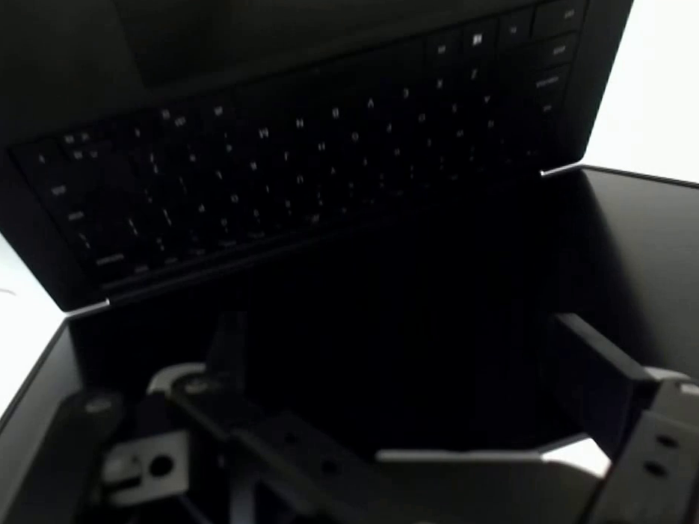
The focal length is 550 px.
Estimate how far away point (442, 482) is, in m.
0.090
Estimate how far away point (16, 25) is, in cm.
21.7
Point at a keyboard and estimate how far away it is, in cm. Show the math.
Pixel: (342, 140)
Endpoints: (53, 218), (566, 82)
Size in pixels = √((566 - 53)² + (218 - 82)²) = 531 px
True size ≈ 28.9 cm
Distance = focal length × true size / size in pixels = 550 × 28.9 / 531 = 29.9 cm
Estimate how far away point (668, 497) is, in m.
0.077
